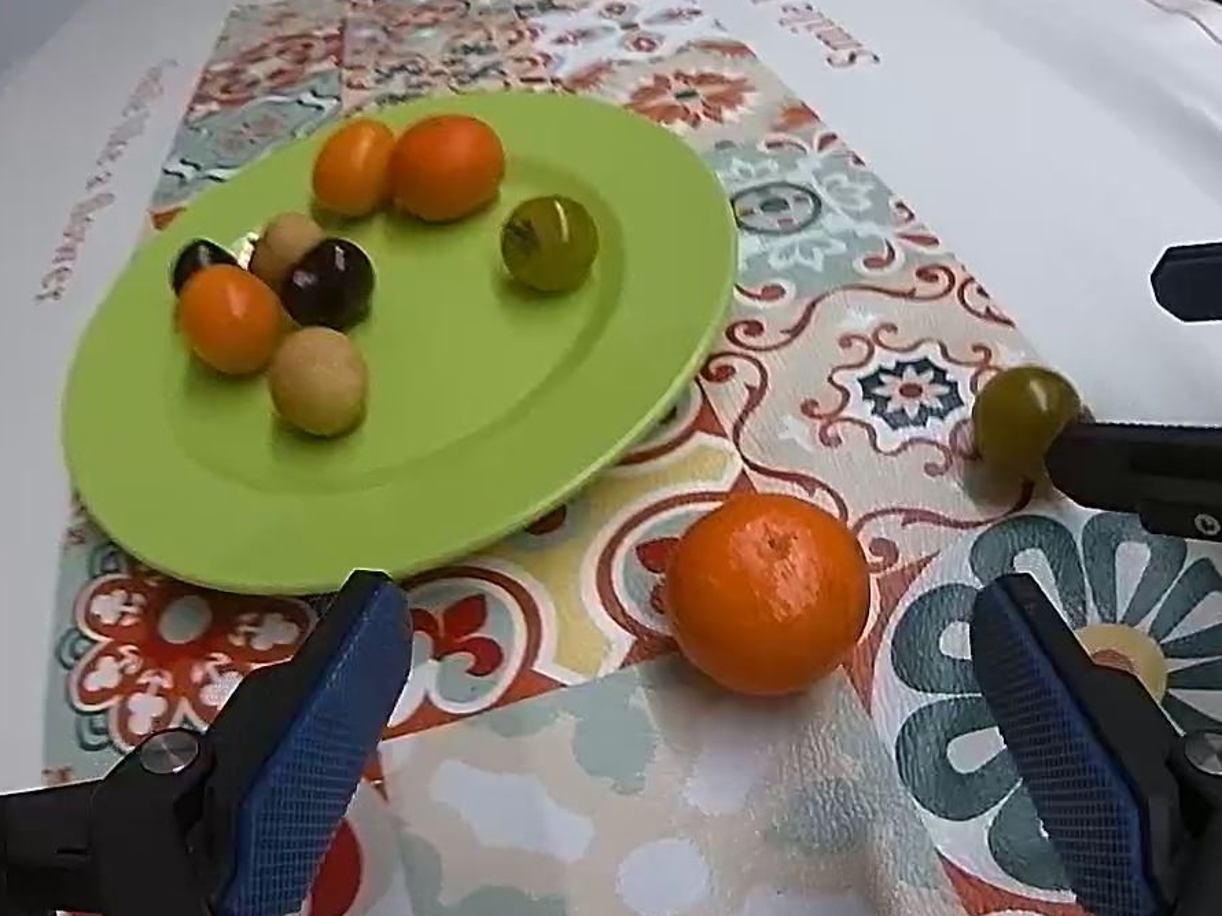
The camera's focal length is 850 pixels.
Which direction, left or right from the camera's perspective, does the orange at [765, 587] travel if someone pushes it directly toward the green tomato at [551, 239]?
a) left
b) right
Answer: a)
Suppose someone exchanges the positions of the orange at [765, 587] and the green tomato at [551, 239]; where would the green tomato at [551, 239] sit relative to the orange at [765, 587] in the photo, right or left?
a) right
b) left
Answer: a)
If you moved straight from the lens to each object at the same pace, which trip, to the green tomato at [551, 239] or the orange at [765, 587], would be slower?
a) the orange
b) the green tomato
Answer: b)
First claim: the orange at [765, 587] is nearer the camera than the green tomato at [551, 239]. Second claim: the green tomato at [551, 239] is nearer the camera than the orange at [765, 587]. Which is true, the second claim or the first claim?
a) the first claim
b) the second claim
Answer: a)
